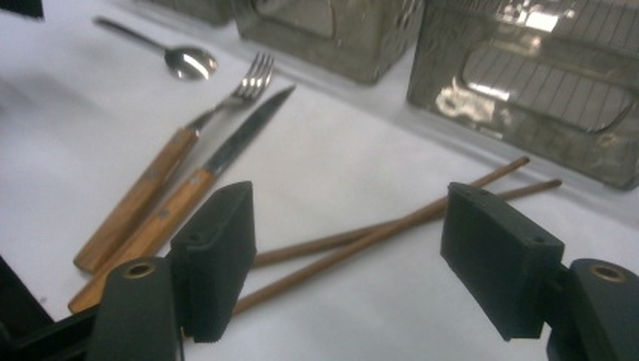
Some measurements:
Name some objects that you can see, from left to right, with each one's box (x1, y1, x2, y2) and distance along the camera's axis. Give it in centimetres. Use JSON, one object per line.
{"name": "wooden handled knife", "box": [69, 86, 294, 313], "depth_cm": 18.7}
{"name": "metal spoon", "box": [93, 17, 217, 80], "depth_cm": 29.1}
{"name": "metal wire basket", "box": [234, 0, 423, 83], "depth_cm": 23.5}
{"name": "brown wooden chopstick", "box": [253, 179, 562, 268], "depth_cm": 18.0}
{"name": "metal wire basket", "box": [408, 0, 639, 190], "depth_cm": 17.4}

